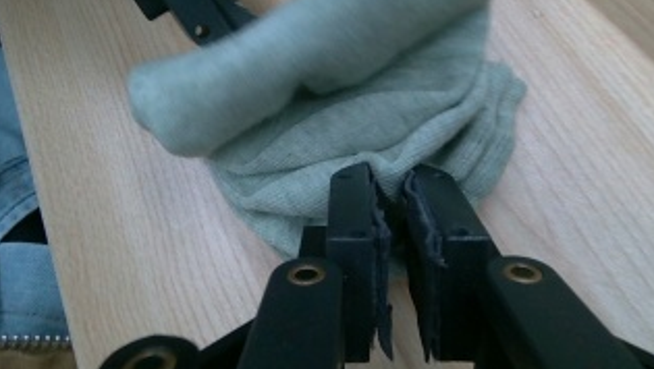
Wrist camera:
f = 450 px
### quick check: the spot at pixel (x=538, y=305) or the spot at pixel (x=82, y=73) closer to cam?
The spot at pixel (x=538, y=305), it seems.

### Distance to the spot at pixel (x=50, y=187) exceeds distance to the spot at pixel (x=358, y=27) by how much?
Close to 2.3 inches.

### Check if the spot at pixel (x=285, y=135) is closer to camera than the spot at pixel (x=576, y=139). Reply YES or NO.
YES

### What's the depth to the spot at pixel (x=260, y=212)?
The camera is 3.8 inches from the spot at pixel (x=260, y=212).

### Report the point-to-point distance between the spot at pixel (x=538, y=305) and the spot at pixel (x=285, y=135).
They're about 2.1 inches apart.

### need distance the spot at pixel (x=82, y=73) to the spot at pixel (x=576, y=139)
~6.2 inches

